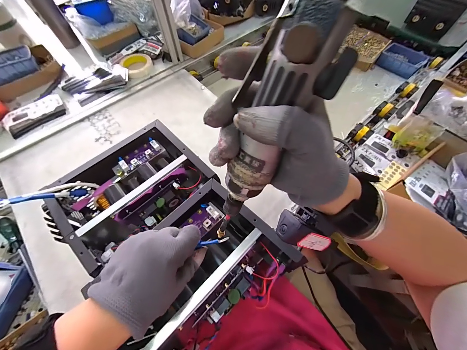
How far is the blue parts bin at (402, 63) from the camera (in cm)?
79.8
